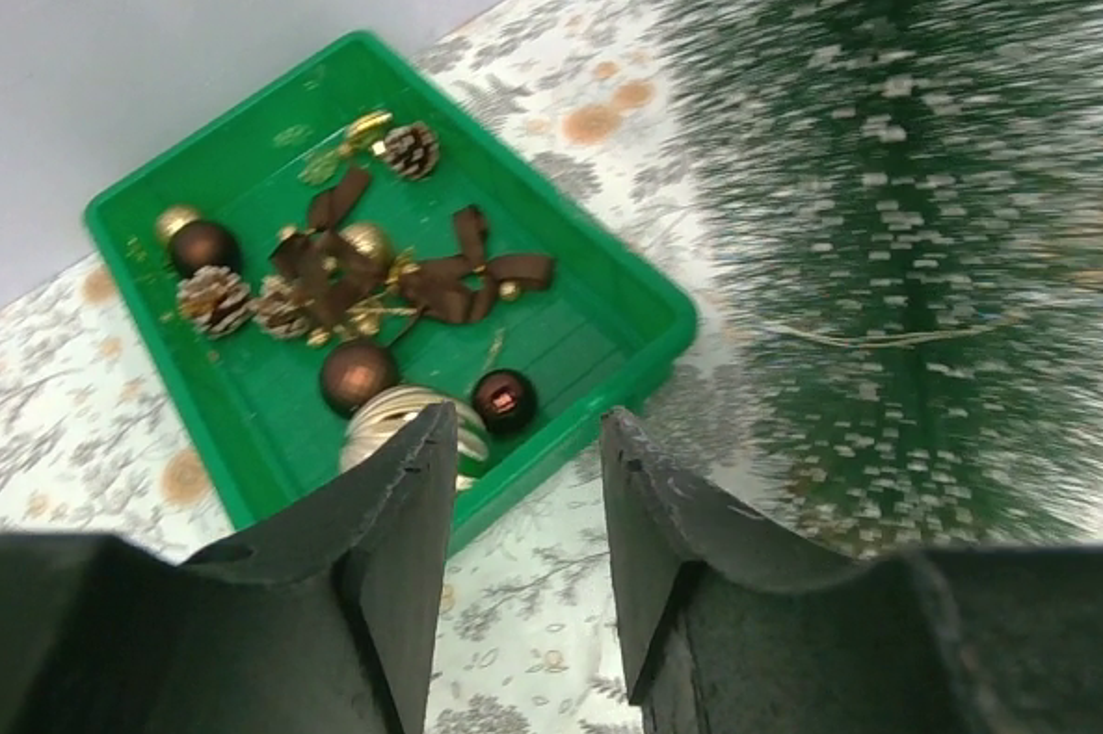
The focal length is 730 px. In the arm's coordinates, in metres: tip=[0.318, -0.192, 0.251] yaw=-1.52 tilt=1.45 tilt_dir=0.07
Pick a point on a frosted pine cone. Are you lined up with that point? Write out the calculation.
Frosted pine cone: at (216, 296)
Going straight down, the gripper lands at: (636, 642)
Error right in the image ≈ -0.250 m
Error up in the image ≈ 0.208 m
Image right, in the arm's axes = (cos(yaw), sin(yaw)) = (cos(-1.52), sin(-1.52)) = (0.051, -0.999)
Image up, in the arm's axes = (-sin(yaw), cos(yaw)) = (0.999, 0.051)
Move = error right × image right + error up × image up = -0.250 × (0.051, -0.999) + 0.208 × (0.999, 0.051) = (0.195, 0.260) m
New position = tip + move = (0.318, -0.192) + (0.195, 0.260) = (0.513, 0.068) m
Length of the move = √(0.195² + 0.260²) = 0.325 m
Lined up (within 0.02 m)? 0.325 ≥ 0.02, so no
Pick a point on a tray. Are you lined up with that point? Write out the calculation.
Tray: at (596, 340)
Going straight down, the gripper lands at: (636, 642)
Error right in the image ≈ -0.011 m
Error up in the image ≈ 0.167 m
Image right, in the arm's axes = (cos(yaw), sin(yaw)) = (cos(-1.52), sin(-1.52)) = (0.051, -0.999)
Image up, in the arm's axes = (-sin(yaw), cos(yaw)) = (0.999, 0.051)
Move = error right × image right + error up × image up = -0.011 × (0.051, -0.999) + 0.167 × (0.999, 0.051) = (0.166, 0.020) m
New position = tip + move = (0.318, -0.192) + (0.166, 0.020) = (0.484, -0.172) m
Length of the move = √(0.166² + 0.020²) = 0.167 m
Lined up (within 0.02 m)? 0.167 ≥ 0.02, so no
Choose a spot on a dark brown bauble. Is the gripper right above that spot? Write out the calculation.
Dark brown bauble: at (359, 368)
Going straight down, the gripper lands at: (636, 642)
Error right in the image ≈ -0.141 m
Error up in the image ≈ 0.140 m
Image right, in the arm's axes = (cos(yaw), sin(yaw)) = (cos(-1.52), sin(-1.52)) = (0.051, -0.999)
Image up, in the arm's axes = (-sin(yaw), cos(yaw)) = (0.999, 0.051)
Move = error right × image right + error up × image up = -0.141 × (0.051, -0.999) + 0.140 × (0.999, 0.051) = (0.133, 0.148) m
New position = tip + move = (0.318, -0.192) + (0.133, 0.148) = (0.451, -0.044) m
Length of the move = √(0.133² + 0.148²) = 0.199 m
Lined up (within 0.02 m)? 0.199 ≥ 0.02, so no
